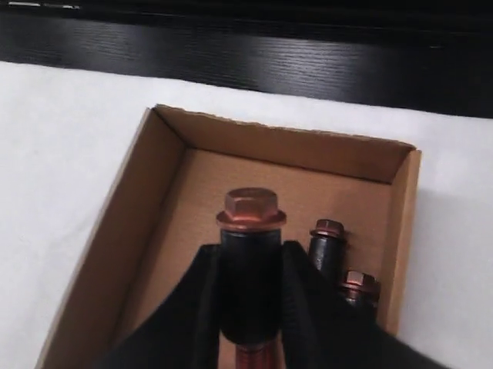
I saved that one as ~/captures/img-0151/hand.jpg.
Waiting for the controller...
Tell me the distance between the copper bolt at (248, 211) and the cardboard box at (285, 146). That's roughly 15.1 centimetres.
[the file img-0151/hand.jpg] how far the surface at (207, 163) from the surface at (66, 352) roughly 15.3 centimetres
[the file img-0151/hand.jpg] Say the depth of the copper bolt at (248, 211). 10.6 centimetres from the camera.
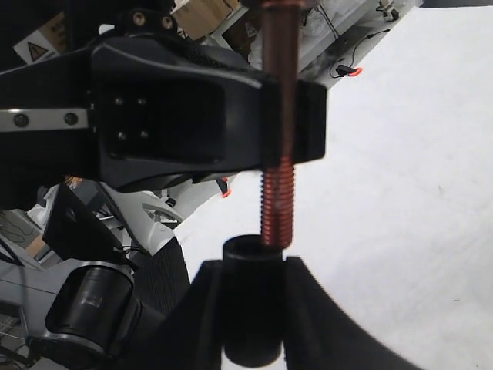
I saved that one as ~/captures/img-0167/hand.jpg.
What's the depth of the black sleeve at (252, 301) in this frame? It's 10.2 centimetres away.
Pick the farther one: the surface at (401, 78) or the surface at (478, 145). It's the surface at (401, 78).
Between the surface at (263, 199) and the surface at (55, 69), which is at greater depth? The surface at (55, 69) is the farther one.
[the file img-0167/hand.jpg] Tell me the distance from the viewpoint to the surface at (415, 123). It's about 49.3 centimetres away.
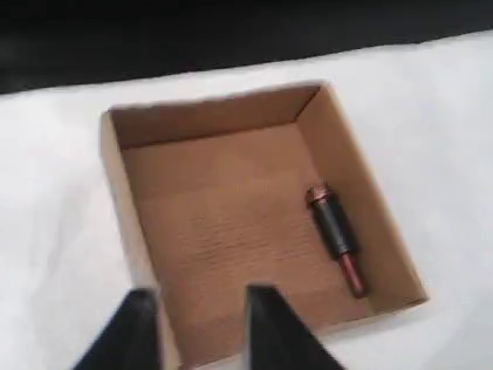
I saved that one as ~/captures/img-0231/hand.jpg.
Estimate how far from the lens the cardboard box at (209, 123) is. That's 34.8 centimetres.
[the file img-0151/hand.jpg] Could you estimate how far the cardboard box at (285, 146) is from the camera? I'd estimate 25.2 centimetres.
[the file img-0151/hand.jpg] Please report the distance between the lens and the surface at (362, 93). Approximately 29.9 centimetres.
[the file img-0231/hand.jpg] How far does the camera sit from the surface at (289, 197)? Close to 35.4 centimetres.
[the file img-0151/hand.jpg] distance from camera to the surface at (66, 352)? Roughly 21.5 centimetres.
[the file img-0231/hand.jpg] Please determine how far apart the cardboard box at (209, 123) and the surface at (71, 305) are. 13.3 centimetres or so.
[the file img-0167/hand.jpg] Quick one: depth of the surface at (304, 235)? Maybe 48.4 centimetres.
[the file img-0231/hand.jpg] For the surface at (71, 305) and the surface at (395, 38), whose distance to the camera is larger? The surface at (395, 38) is the more distant one.
